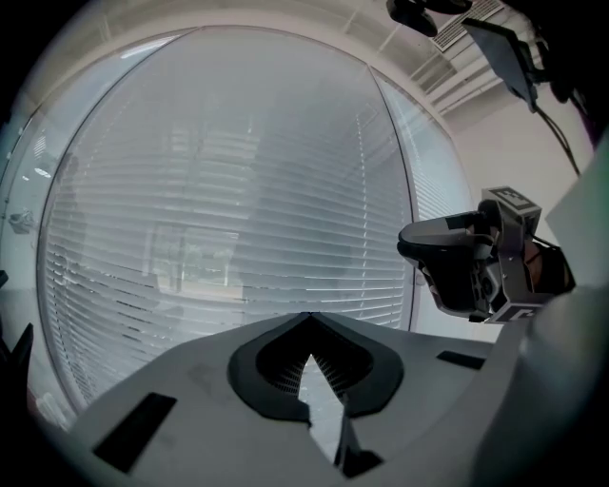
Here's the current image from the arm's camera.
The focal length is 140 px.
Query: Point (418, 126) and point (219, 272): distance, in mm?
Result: 1100
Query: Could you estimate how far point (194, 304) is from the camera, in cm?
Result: 17.2
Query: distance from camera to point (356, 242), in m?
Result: 0.283
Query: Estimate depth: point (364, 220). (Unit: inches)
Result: 11.7
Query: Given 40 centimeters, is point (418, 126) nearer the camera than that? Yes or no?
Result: No
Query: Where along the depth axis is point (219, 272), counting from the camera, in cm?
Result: 19.1
